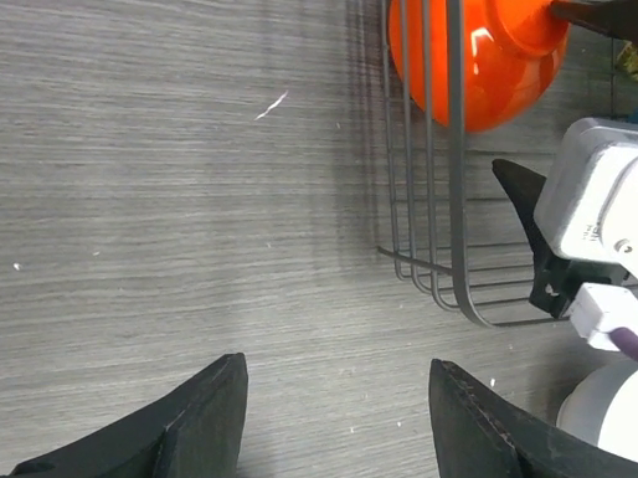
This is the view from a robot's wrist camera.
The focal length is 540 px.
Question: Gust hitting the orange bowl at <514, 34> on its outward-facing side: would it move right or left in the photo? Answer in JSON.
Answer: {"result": "left"}

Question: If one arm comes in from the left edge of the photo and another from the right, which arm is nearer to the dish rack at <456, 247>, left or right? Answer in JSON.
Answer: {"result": "right"}

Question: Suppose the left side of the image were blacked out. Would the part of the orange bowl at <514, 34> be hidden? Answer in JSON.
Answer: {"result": "no"}

